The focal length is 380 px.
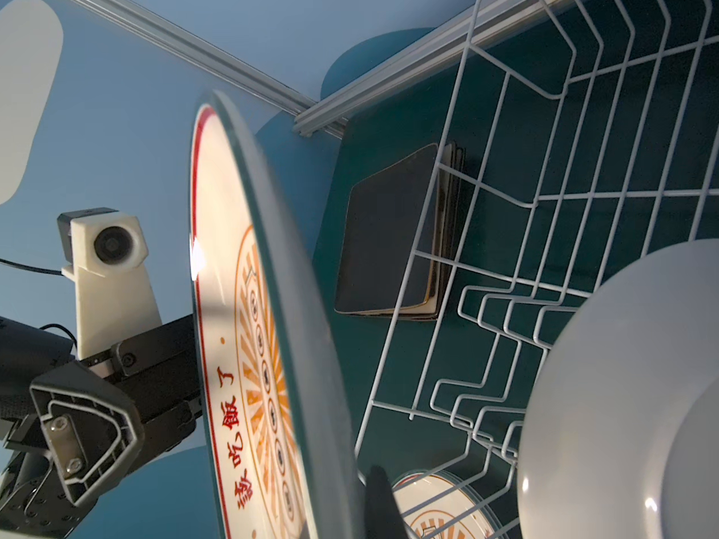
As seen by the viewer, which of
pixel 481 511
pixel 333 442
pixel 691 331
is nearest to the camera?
pixel 333 442

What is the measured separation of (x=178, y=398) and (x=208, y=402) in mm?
43

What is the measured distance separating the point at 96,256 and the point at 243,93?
0.657 metres

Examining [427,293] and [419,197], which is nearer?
[427,293]

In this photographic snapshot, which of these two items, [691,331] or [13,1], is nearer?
[691,331]

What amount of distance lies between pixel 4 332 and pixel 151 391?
10.8 centimetres

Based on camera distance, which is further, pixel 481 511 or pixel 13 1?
pixel 13 1

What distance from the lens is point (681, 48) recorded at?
30.8 cm

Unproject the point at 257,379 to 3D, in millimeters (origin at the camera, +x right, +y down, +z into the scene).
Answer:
(-43, 43, 159)

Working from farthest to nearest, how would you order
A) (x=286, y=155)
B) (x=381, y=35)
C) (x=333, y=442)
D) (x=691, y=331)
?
(x=286, y=155) → (x=381, y=35) → (x=691, y=331) → (x=333, y=442)

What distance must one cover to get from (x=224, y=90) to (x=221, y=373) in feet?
2.318

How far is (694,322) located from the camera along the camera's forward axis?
160 mm

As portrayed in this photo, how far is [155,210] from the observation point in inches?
27.82

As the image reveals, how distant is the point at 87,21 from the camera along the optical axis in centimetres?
62.6

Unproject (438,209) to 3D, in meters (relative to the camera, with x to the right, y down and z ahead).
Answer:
(0.095, -0.069, 0.469)

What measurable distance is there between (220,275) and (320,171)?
720 mm

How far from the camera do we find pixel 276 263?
70mm

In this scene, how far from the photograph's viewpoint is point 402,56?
52.5cm

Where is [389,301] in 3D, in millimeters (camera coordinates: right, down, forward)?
(39, 39, 506)

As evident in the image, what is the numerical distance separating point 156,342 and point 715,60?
1.417 feet

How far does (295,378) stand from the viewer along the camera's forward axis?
2.48 inches

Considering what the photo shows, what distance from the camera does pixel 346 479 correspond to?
0.204ft

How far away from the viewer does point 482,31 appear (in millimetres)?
418
